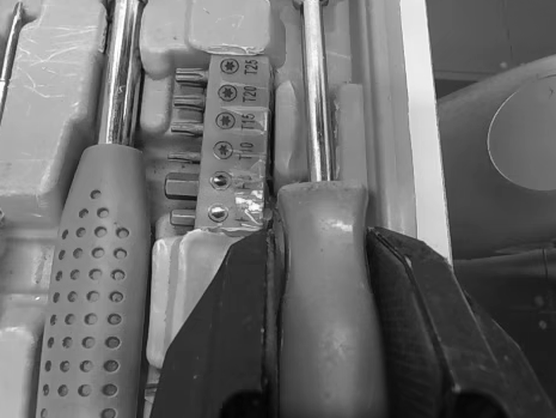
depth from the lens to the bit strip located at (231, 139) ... 11.4 centimeters
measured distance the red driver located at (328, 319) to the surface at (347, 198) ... 2.4 centimeters
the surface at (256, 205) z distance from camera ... 11.0 centimeters
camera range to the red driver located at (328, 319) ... 7.9 centimeters
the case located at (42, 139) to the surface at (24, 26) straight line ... 3.4 centimeters
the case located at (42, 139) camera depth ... 11.2 centimeters
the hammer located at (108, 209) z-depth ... 10.5 centimeters
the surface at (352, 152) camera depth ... 11.8 centimeters
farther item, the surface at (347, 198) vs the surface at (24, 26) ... The surface at (24, 26)
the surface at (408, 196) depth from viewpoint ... 11.0 centimeters
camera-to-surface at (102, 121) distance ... 11.6 centimeters
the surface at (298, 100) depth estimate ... 12.2 centimeters
